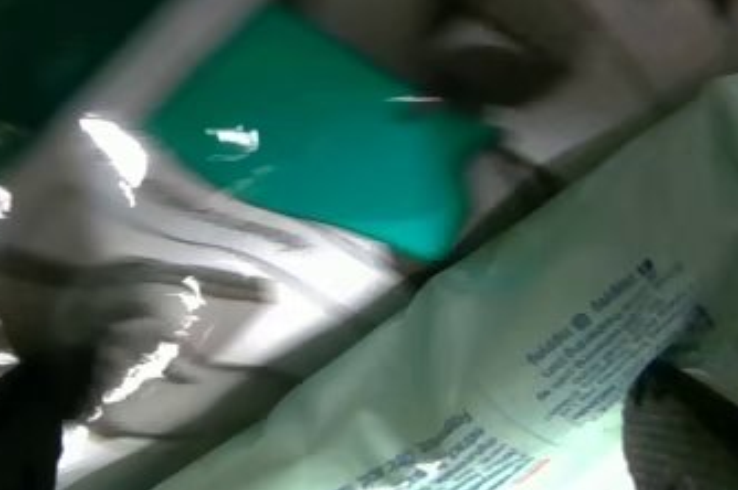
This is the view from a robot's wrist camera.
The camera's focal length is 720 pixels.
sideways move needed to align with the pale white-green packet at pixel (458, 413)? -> Looks like 15mm right.
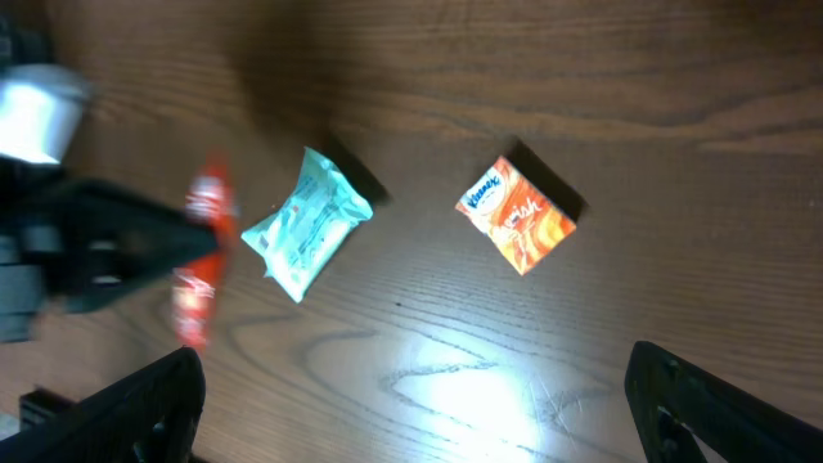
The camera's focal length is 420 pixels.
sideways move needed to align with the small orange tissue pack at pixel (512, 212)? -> Looks like 72mm right.
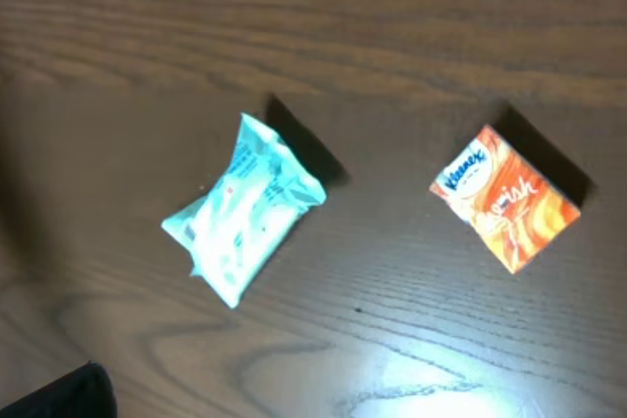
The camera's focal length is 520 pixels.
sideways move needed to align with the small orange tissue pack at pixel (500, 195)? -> Looks like 72mm right.
